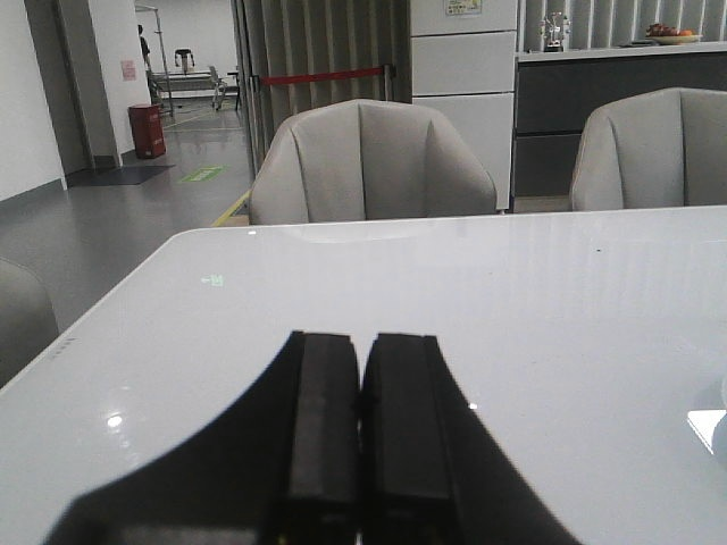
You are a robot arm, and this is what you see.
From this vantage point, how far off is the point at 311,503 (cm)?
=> 7.2 centimeters
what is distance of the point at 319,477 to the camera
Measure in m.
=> 0.076 meters
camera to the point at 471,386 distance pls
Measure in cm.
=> 45.8 centimeters
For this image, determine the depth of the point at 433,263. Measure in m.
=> 0.725 meters
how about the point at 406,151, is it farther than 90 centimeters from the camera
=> Yes
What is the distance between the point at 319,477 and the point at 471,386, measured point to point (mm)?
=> 402 millimeters
